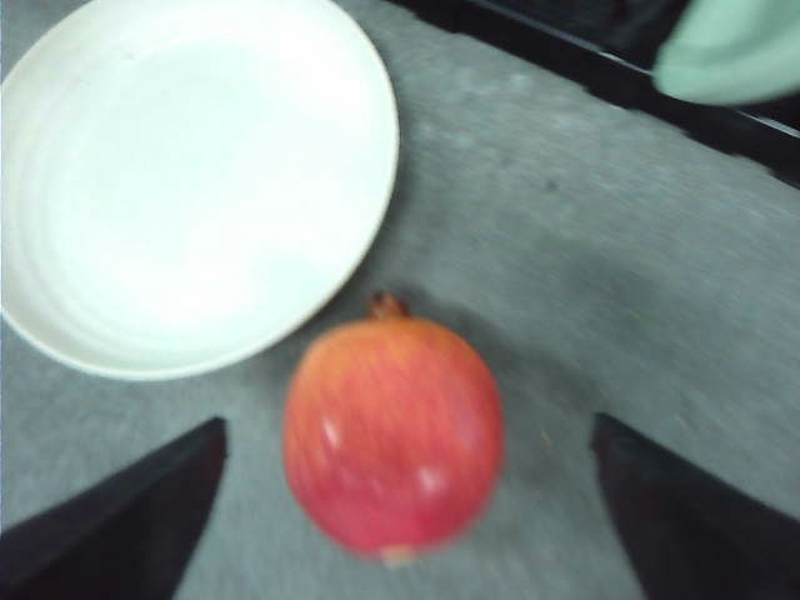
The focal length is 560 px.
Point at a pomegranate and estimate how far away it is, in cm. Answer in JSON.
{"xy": [394, 431], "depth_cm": 16.3}
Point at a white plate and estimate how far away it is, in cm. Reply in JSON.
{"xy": [189, 175], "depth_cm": 27.4}
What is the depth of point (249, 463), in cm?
23.7
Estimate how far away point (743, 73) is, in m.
0.16
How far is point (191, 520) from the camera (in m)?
0.10
